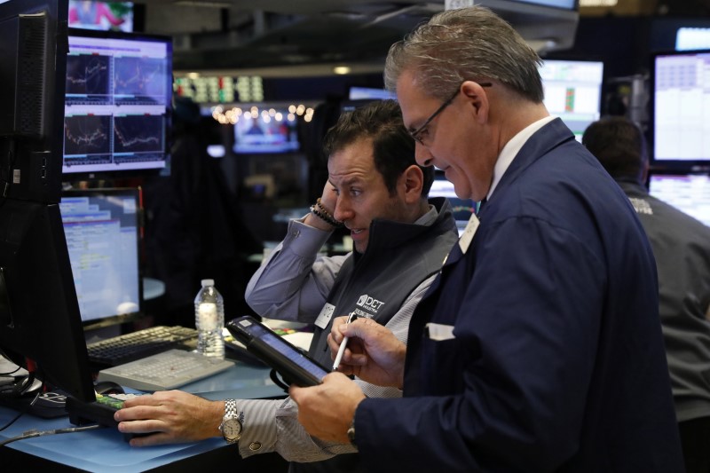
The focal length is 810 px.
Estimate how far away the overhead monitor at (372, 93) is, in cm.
565.2
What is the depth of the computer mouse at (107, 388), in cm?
195.2
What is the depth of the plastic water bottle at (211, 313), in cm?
249.4
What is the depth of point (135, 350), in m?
2.396
